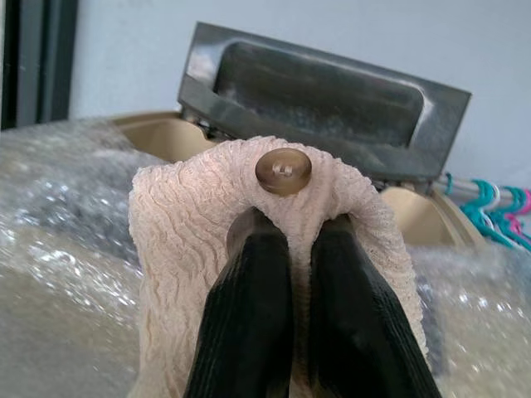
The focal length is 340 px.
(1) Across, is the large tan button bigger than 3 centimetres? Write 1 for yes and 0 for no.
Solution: 0
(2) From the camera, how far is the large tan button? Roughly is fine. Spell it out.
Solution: Eight centimetres
